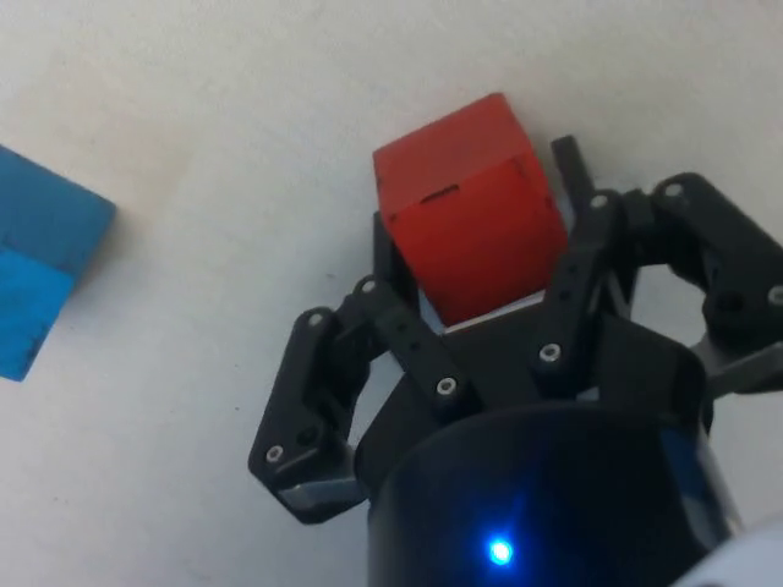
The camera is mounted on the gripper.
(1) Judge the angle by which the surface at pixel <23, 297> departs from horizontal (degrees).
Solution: 1
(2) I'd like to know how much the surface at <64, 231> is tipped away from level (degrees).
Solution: 89
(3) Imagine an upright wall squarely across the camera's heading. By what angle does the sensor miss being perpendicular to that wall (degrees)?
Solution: 34
